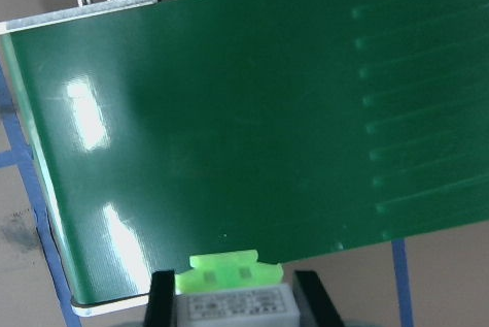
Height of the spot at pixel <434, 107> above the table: 6.9 cm.
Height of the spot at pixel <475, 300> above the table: 0.0 cm.
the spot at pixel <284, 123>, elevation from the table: 6.9 cm.
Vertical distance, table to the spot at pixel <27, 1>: 0.0 cm.
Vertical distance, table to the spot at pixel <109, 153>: 7.0 cm.
